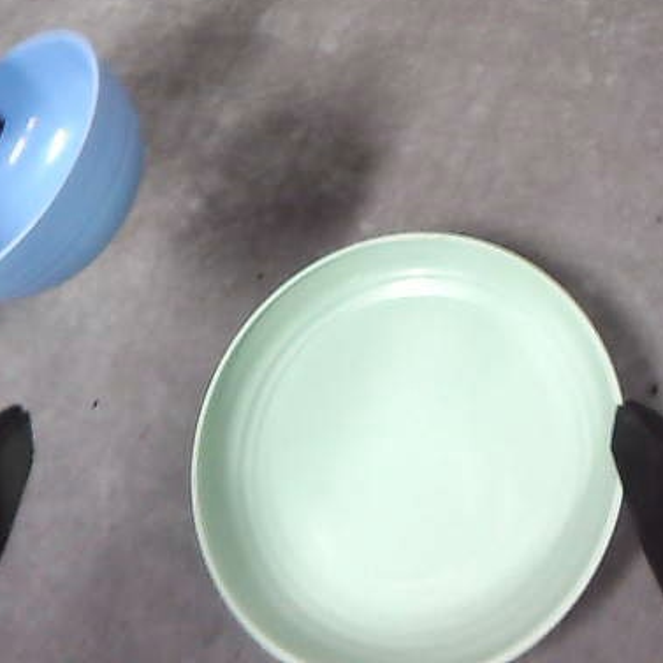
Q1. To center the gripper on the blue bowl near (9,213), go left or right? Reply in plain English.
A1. Aligning the TCP with the blue bowl near (9,213) requires a shift to the left.

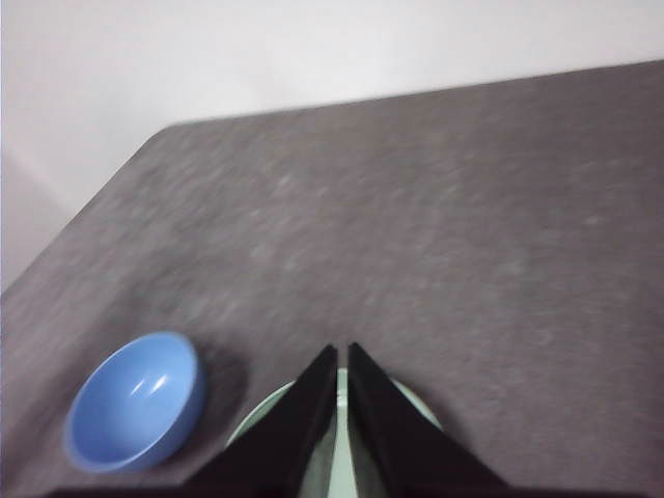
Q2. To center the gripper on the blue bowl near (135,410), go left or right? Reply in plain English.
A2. Aligning the TCP with the blue bowl near (135,410) requires a shift to the left.

